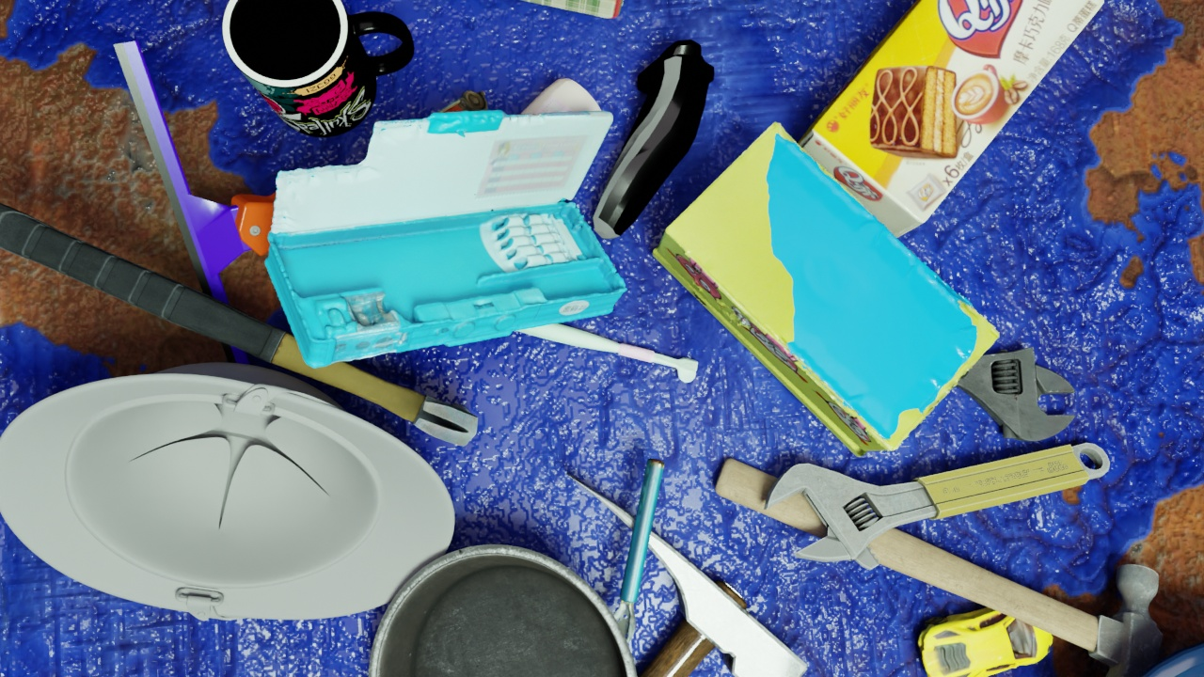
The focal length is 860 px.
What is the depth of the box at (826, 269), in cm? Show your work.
Endpoints: (712, 181), (937, 404)
True size: about 22.9 cm
Size in the image = sqrt((937 - 712)^2 + (404 - 181)^2) = 317 px
Depth = focal length * true size / size in the image = 860 * 22.9 / 317 = 62.1 cm
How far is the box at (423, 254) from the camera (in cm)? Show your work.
Endpoints: (266, 268), (585, 220)
True size: about 20.5 cm
Size in the image = sqrt((585 - 266)^2 + (268 - 220)^2) = 323 px
Depth = focal length * true size / size in the image = 860 * 20.5 / 323 = 54.6 cm
